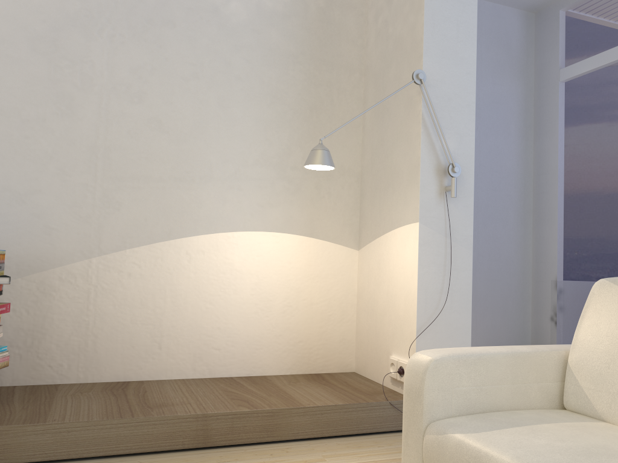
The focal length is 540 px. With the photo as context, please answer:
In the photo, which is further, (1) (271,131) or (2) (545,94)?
(2) (545,94)

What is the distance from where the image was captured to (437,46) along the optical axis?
2923 millimetres

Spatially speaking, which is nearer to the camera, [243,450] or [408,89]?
[243,450]

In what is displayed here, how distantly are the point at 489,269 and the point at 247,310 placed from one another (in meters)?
3.01

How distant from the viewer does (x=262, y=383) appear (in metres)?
3.02

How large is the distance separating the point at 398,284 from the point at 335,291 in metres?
0.55

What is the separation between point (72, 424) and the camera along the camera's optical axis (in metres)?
2.20

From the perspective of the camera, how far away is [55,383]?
9.25 feet

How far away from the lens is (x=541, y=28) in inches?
219

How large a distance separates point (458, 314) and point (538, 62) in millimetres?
3816

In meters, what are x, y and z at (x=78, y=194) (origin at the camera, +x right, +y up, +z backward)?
(-1.25, 0.20, -2.90)

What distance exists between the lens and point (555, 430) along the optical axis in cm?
156

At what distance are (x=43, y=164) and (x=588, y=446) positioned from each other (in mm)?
2741

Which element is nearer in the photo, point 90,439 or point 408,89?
point 90,439

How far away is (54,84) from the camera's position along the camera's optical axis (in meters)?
2.88

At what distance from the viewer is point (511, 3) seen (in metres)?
5.48

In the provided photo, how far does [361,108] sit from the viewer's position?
3537 mm

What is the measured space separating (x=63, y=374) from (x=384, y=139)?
87.9 inches

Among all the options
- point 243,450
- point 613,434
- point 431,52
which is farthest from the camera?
point 431,52

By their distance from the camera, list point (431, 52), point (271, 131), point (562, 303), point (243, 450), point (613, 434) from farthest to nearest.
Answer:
point (562, 303) → point (271, 131) → point (431, 52) → point (243, 450) → point (613, 434)

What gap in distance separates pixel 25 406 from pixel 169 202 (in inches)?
49.4

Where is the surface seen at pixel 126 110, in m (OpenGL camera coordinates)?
(-1.03, 0.68, -3.01)

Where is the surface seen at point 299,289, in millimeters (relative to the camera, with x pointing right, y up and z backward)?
(-62, -358, -3328)
